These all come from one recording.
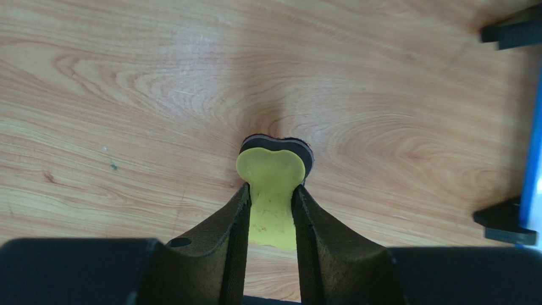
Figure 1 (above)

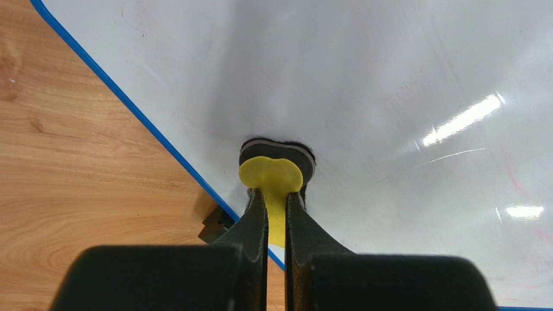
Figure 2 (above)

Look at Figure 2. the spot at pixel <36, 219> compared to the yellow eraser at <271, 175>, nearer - the yellow eraser at <271, 175>
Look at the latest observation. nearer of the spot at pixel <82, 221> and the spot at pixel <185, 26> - the spot at pixel <185, 26>
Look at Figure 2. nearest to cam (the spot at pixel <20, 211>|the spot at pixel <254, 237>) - the spot at pixel <254, 237>
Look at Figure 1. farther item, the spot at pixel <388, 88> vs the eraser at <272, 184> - the spot at pixel <388, 88>
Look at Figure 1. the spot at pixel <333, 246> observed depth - 73mm
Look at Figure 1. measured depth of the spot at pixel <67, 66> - 156mm
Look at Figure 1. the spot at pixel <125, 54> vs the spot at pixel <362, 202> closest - the spot at pixel <125, 54>
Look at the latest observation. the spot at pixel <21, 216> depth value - 179mm
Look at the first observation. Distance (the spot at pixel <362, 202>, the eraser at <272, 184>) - 109mm
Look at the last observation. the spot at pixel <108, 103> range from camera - 172mm
